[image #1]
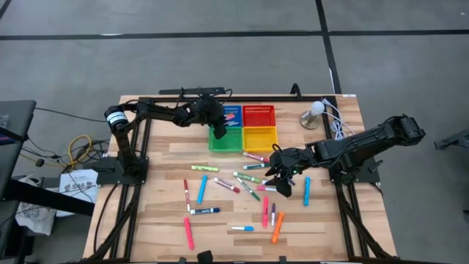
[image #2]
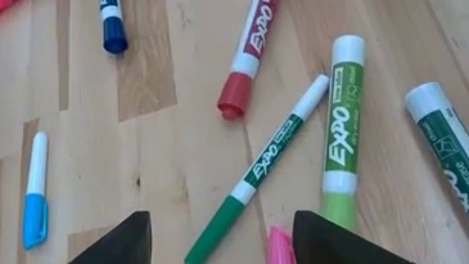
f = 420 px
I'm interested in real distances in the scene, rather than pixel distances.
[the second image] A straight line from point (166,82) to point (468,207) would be 191 millimetres long.
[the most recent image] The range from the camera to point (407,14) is 263 millimetres.
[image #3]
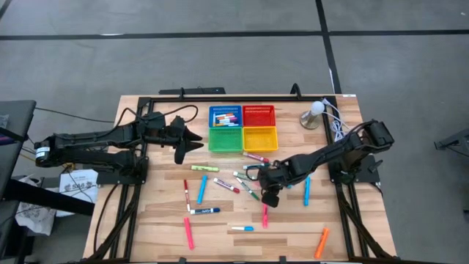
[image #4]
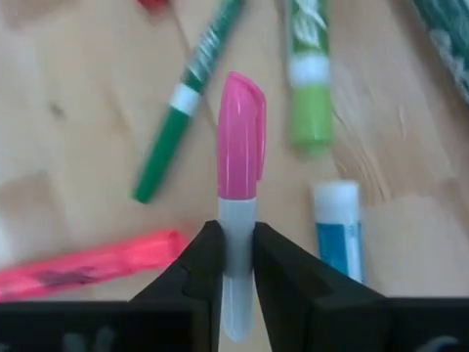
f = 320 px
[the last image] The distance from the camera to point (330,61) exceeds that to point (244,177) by 49 millimetres.
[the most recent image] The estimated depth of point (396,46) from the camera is 140 millimetres.
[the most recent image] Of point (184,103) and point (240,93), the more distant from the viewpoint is point (184,103).
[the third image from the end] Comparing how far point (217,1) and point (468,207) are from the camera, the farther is point (217,1).
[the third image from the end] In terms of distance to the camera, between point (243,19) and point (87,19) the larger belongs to point (87,19).
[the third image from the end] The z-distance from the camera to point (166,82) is 292 millimetres.
